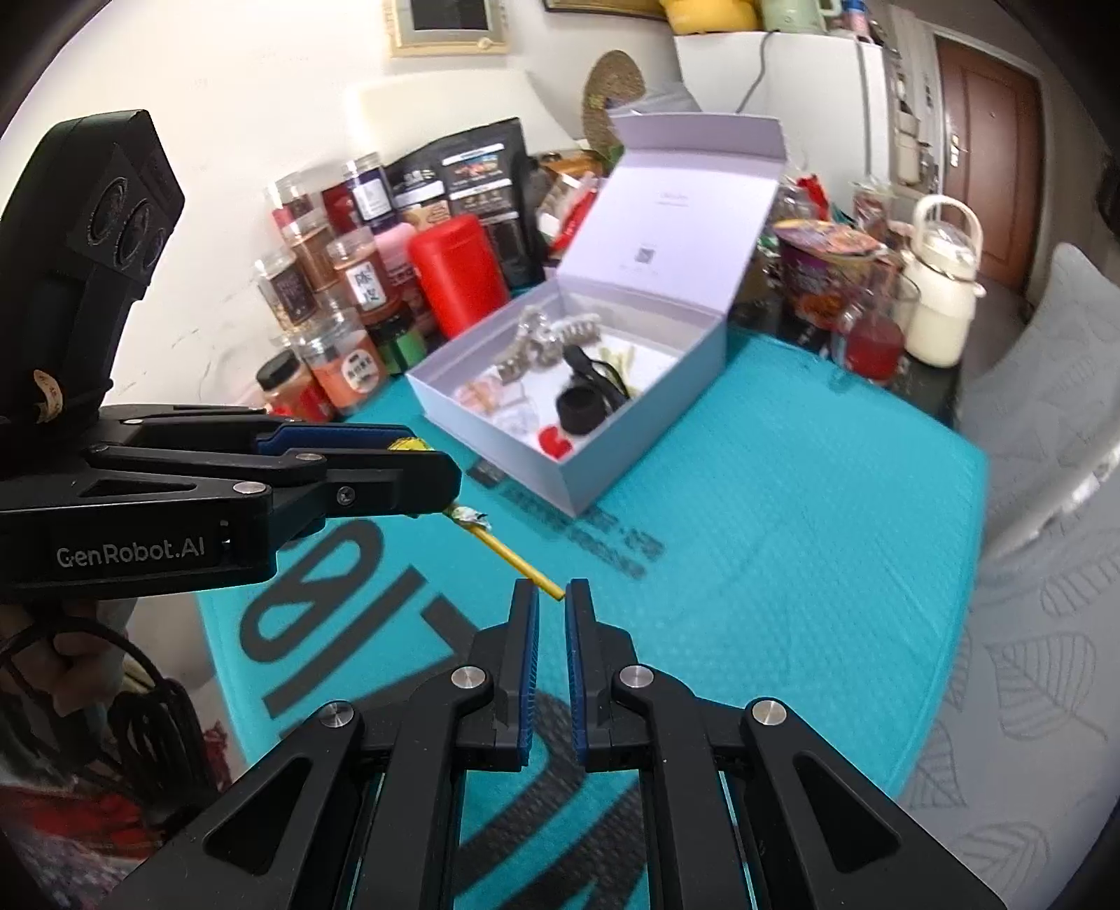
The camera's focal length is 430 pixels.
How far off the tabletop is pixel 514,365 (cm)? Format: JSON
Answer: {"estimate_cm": 2.2}
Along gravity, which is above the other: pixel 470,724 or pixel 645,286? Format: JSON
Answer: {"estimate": "pixel 470,724"}
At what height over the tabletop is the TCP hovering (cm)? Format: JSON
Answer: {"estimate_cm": 13.9}
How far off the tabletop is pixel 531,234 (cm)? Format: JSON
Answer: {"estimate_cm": 9.0}
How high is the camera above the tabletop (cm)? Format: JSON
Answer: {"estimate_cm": 25.8}
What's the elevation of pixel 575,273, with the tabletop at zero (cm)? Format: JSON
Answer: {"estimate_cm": 6.3}
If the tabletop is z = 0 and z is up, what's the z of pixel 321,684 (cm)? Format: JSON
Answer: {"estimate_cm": 0.0}
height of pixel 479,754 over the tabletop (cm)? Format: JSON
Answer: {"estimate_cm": 18.0}
